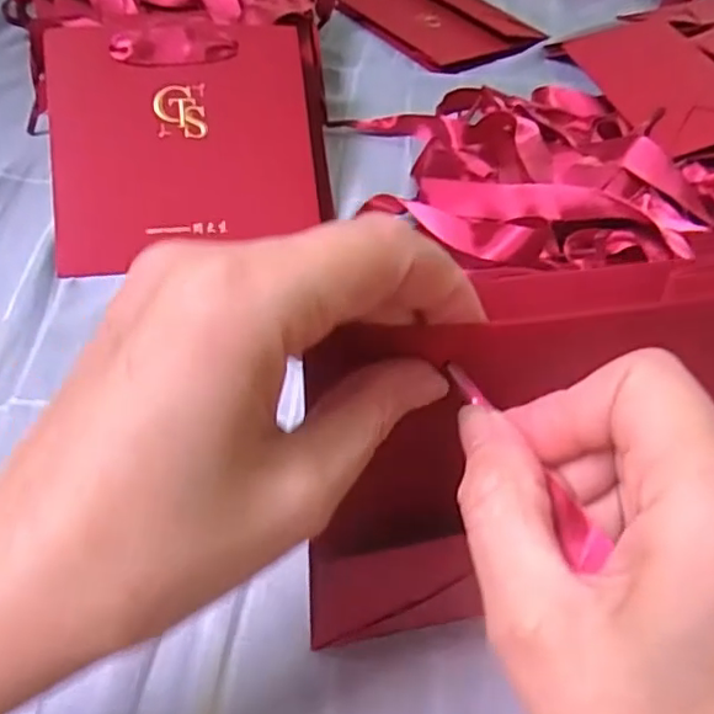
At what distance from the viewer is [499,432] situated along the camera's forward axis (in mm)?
166

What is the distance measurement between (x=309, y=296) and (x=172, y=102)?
29.3cm

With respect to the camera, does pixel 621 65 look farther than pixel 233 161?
Yes

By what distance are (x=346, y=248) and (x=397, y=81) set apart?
1.417ft

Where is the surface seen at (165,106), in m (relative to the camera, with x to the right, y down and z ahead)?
(-0.104, -0.136, 0.374)

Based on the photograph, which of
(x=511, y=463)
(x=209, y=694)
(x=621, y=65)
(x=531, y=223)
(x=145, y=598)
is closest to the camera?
(x=145, y=598)

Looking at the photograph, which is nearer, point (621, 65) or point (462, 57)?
point (621, 65)

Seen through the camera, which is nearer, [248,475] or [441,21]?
[248,475]

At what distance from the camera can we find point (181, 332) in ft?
0.396

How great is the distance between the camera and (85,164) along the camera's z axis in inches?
14.21

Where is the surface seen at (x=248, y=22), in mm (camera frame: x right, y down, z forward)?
(-63, -193, 401)

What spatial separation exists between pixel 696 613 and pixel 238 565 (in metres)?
0.083

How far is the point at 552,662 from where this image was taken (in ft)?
0.440

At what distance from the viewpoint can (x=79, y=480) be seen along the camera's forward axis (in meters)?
0.119

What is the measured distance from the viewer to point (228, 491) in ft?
0.413

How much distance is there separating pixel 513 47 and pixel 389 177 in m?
0.214

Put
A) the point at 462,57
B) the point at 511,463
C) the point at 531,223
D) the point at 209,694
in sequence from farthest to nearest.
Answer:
1. the point at 462,57
2. the point at 531,223
3. the point at 209,694
4. the point at 511,463

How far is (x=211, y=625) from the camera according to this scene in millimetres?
249

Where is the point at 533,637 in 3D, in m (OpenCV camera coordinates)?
(0.035, 0.055, 0.136)

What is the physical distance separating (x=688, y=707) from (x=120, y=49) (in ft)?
1.275

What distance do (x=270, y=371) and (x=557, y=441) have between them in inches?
2.93

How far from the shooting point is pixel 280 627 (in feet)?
0.825

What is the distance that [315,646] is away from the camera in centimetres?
24.7
